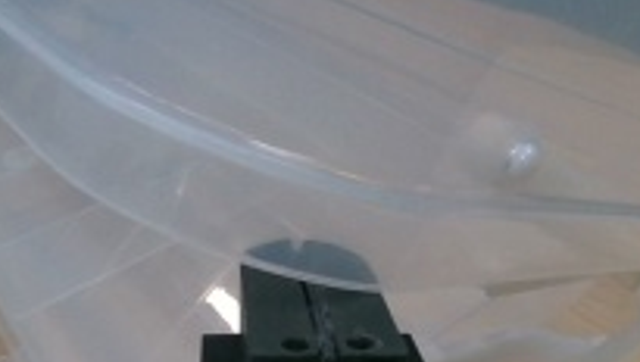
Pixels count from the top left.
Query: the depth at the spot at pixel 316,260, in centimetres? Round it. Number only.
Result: 10
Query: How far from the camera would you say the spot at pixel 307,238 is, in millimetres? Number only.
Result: 101
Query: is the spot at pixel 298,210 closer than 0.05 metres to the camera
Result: No
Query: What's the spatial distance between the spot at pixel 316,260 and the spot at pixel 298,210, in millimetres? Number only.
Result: 8
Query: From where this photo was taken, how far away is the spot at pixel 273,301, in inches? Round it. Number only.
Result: 4
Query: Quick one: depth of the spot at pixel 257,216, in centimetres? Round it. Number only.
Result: 10
